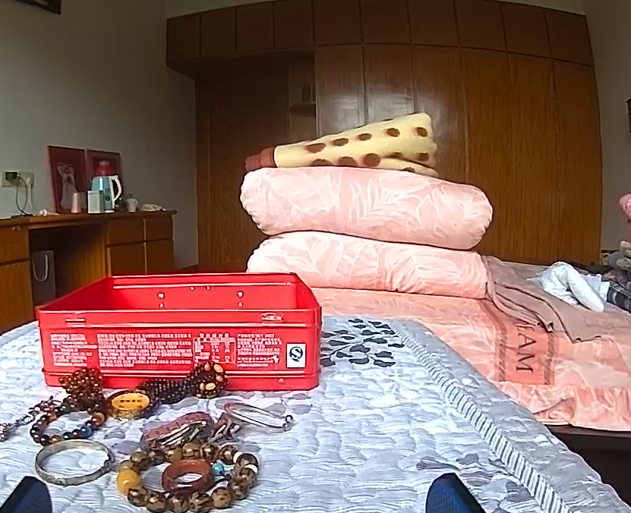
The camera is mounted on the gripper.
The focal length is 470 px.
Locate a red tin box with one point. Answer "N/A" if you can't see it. 178,341
